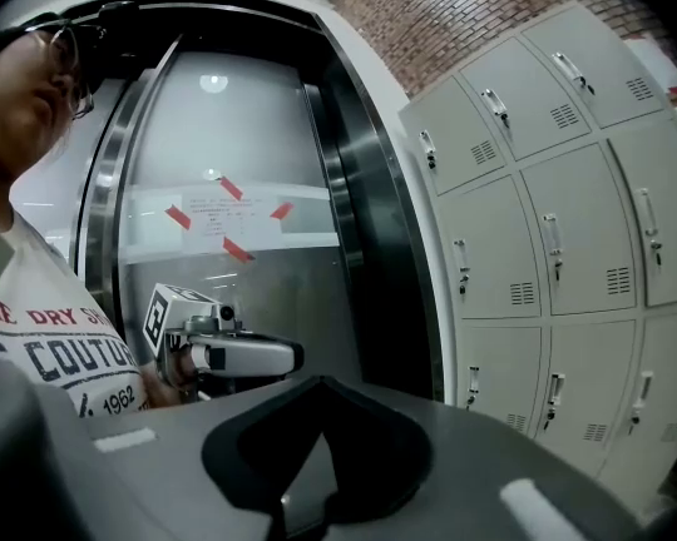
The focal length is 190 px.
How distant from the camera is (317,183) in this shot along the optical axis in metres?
0.71

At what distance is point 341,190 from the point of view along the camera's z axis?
751 millimetres

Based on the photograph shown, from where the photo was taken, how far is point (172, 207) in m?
0.41

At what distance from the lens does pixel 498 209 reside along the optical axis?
480mm

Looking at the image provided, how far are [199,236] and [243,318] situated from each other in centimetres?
26.1

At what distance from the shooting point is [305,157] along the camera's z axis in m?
0.70

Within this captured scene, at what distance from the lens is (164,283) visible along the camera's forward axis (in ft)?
1.23

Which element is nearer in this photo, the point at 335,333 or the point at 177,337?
the point at 177,337

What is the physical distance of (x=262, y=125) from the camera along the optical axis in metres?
0.63

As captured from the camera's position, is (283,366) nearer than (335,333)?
Yes

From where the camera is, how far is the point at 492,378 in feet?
1.61

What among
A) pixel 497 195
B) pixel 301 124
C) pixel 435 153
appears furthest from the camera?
pixel 301 124

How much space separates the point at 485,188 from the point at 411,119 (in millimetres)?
436

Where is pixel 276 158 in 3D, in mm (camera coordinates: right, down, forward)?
(-224, -419, 632)

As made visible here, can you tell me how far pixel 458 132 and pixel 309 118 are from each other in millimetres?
648

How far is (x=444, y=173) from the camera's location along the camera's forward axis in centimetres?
60.8

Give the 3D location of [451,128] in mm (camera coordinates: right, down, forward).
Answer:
(408, -516, 546)

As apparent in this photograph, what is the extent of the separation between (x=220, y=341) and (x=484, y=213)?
2.390 ft

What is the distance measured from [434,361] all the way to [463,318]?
193 mm

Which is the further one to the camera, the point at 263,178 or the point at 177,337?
the point at 263,178

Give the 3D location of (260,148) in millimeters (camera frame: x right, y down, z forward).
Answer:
(-281, -453, 604)

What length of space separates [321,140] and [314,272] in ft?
1.96

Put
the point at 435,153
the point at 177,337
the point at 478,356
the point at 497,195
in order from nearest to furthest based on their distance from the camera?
the point at 177,337
the point at 497,195
the point at 478,356
the point at 435,153
